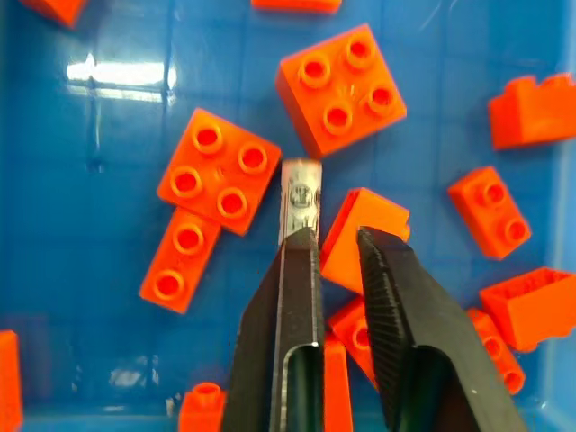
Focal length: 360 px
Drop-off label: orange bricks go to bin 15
Query: How far does the point at (299, 195) sit from the surface at (94, 144)?
Result: 7.5 cm
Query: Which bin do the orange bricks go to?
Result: The orange bricks go to bin 15.
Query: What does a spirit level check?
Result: It checks whether a surface is level or upright.
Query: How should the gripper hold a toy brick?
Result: Gently, by two opposite sides
Query: Please tell me whether the surface at (70, 45) or the surface at (417, 80) is farther from the camera.
Result: the surface at (417, 80)
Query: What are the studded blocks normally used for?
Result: Building toy models
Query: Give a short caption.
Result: Gripper over scattered toy bricks
